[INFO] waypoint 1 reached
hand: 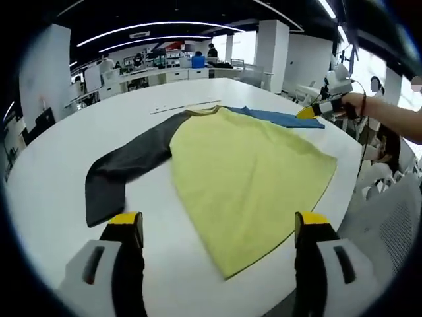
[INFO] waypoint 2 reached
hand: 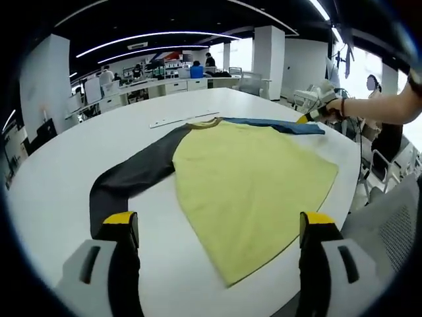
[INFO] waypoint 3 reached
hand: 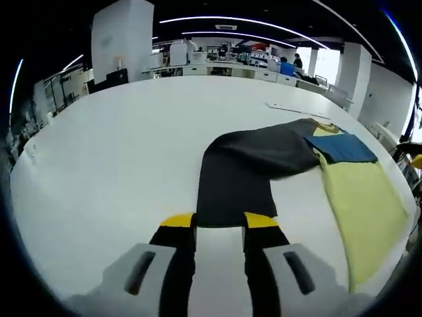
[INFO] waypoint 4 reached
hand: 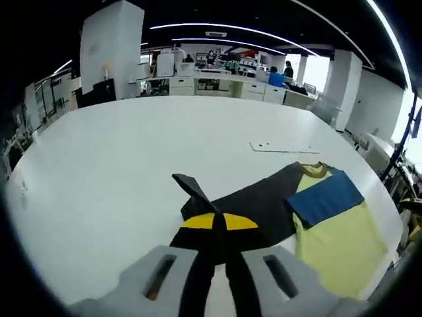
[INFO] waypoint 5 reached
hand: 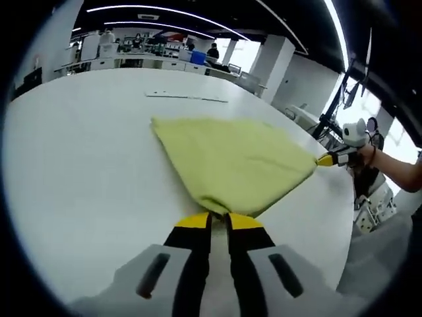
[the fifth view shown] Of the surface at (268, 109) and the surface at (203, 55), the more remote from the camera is the surface at (203, 55).
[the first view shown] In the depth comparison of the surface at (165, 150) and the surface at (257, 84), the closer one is the surface at (165, 150).
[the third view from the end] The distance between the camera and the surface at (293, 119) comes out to 34.9 cm.
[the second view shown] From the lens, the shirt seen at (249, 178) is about 25.5 cm away.
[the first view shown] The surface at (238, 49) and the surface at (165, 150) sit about 633.9 cm from each other.
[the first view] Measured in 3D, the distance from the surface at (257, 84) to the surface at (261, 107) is 236.6 cm.
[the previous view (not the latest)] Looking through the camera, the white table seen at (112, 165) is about 29.5 cm away.
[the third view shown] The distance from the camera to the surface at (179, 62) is 182.2 cm.
